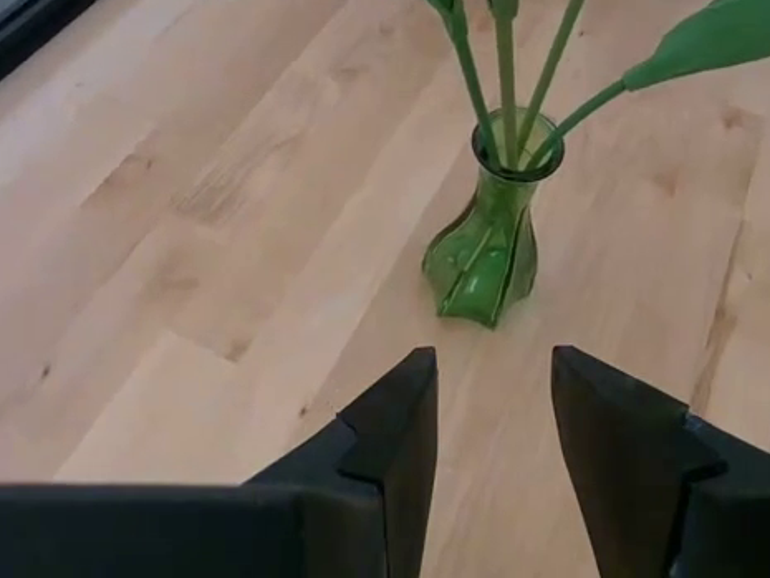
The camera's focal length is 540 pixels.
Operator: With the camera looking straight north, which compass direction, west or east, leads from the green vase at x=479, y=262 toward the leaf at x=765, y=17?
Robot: east
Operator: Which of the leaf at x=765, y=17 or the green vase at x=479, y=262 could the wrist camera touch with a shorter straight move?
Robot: the leaf
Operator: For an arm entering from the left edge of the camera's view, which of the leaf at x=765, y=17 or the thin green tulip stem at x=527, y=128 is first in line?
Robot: the thin green tulip stem
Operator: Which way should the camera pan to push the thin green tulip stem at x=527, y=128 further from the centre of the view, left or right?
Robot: left
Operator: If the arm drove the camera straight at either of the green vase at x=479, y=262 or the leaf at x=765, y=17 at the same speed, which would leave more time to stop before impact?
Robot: the green vase
